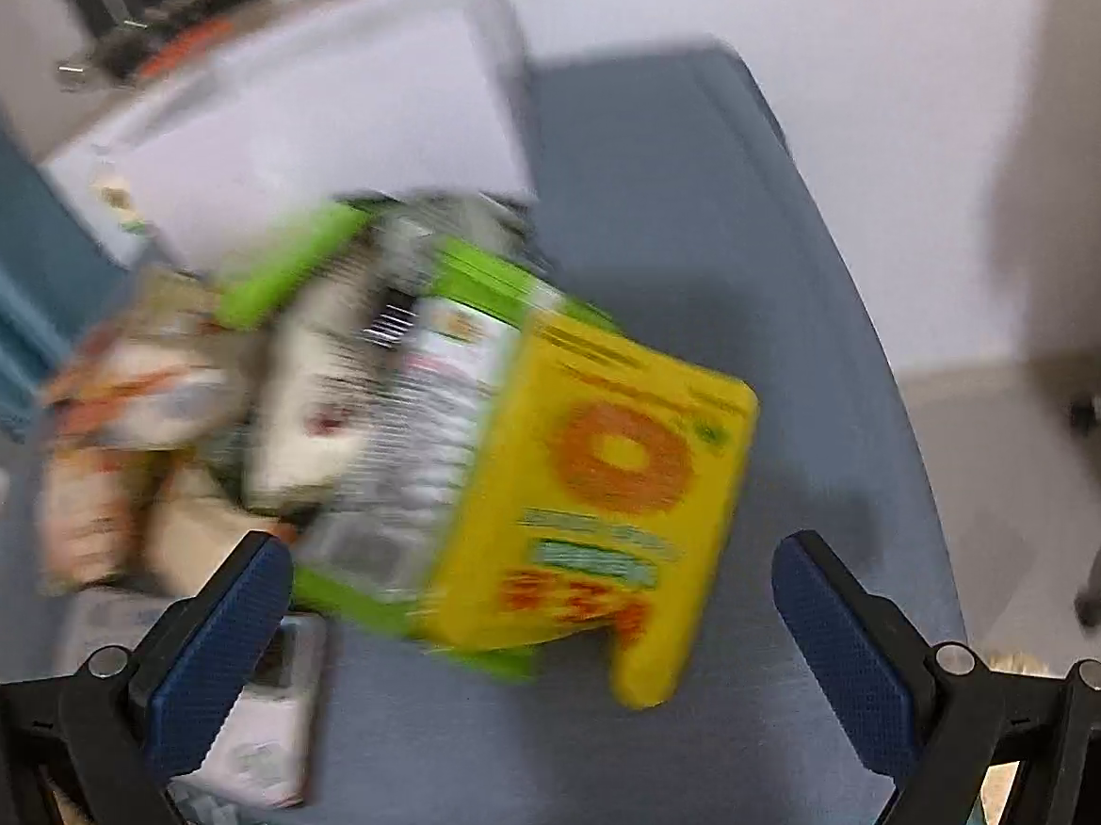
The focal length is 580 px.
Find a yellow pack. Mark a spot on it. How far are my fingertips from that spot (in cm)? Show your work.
Where the fingertips would meet: pixel (531, 530), depth: about 12.9 cm
Yellow pack: pixel (607, 476), depth: about 17.8 cm
Forward = object depth - fingertip depth = 17.8 - 12.9 = 4.9 cm
Right of the fingertips: about 2.4 cm
Down from the fingertips: about -0.4 cm
Distance = sqrt(forward^2 + right^2 + down^2) = sqrt(4.9^2 + 2.4^2 + (-0.4)^2) = 5.5 cm
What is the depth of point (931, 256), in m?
0.598
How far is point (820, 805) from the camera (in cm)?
11.6
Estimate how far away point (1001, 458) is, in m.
0.690
